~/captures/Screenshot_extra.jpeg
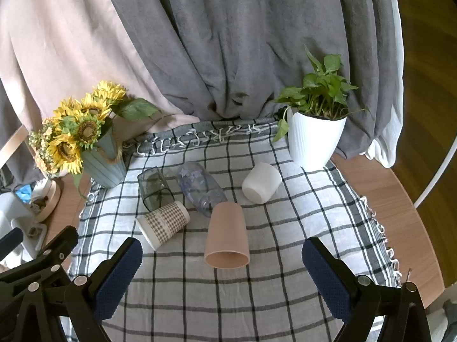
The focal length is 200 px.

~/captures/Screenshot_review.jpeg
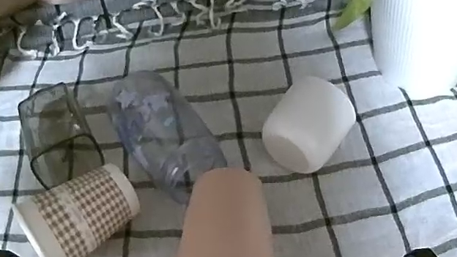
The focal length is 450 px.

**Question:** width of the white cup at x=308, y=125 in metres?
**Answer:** 0.064 metres

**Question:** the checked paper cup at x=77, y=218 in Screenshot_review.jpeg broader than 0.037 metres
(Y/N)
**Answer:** Y

